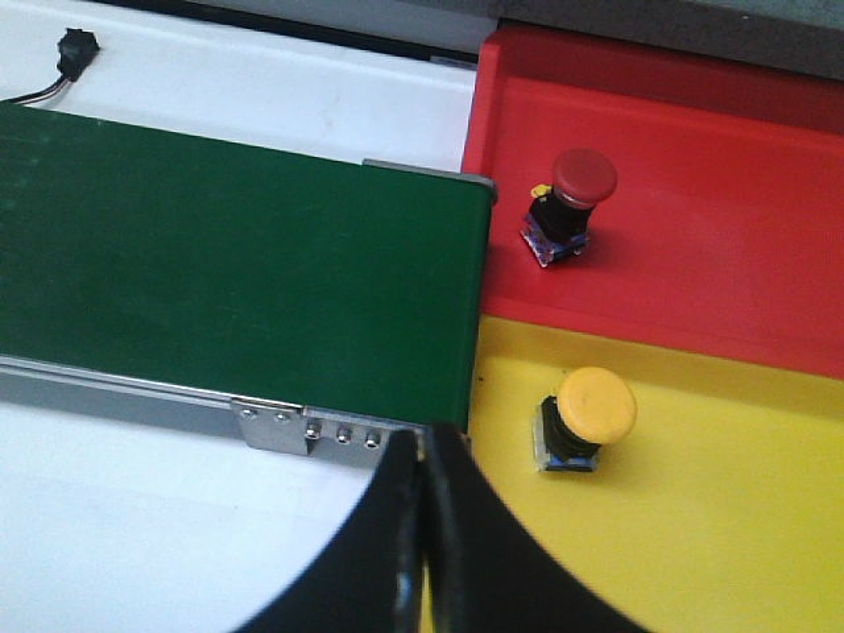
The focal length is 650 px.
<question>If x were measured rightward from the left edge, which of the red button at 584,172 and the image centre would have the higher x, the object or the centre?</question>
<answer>the object</answer>
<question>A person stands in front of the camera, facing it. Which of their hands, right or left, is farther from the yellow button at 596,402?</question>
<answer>right</answer>
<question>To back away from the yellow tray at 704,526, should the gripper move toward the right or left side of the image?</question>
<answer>left</answer>
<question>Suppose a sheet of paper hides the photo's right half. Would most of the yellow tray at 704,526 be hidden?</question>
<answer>yes</answer>
